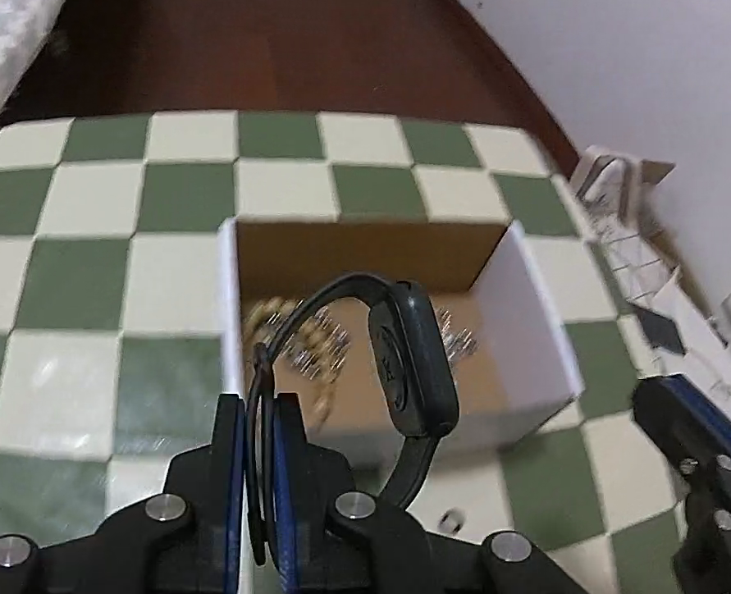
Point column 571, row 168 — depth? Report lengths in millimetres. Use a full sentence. Measured from the camera, point column 571, row 168 is 1206 mm away.
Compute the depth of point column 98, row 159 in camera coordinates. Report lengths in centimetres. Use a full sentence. The distance from the camera to point column 98, row 159 is 35.3 cm.
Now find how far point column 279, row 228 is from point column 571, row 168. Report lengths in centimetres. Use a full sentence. Measured point to point, point column 571, row 168 and point column 279, row 228 are 114.4 cm apart.
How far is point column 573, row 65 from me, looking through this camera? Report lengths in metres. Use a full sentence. The camera sees point column 573, row 65 at a depth of 1.144 m.
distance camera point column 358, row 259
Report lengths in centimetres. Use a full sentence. The z-distance from the camera to point column 358, row 259 is 30.5 cm.
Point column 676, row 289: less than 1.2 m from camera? Yes
